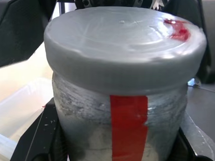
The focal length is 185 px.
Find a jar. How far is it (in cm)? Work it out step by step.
Position in the image: (121, 138)
Edges: (55, 102), (186, 102)
Apparent span = 186 - 55 = 131 px
True span ≈ 4.3 cm
Distance from the camera = focal length · true span / apparent span = 185 · 4.3 / 131 = 6.1 cm
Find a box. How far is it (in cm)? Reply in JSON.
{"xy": [8, 120], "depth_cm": 24.5}
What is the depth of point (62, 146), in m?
0.069
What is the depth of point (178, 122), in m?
0.061
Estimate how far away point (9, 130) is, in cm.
22.7
